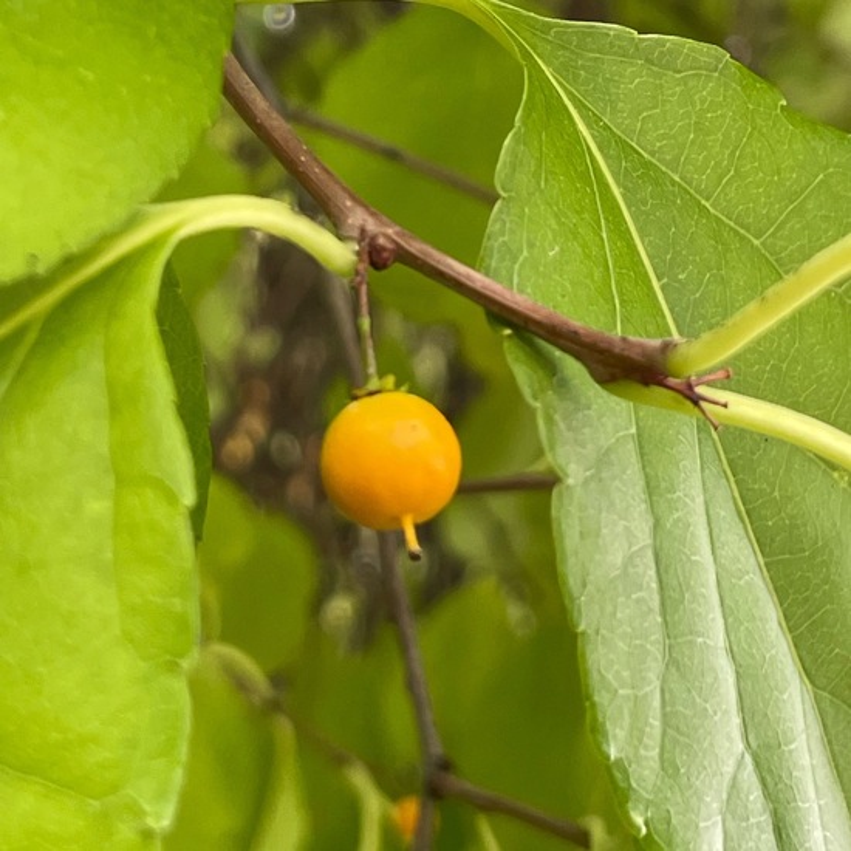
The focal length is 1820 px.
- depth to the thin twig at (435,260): 0.103 m.
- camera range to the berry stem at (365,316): 0.103 m.
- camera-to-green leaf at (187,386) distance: 0.110 m.
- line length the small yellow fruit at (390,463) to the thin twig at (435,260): 0.012 m.
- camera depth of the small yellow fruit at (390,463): 0.103 m.
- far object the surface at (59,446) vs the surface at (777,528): The surface at (777,528).
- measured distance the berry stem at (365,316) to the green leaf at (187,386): 0.013 m.
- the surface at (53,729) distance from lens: 0.089 m.
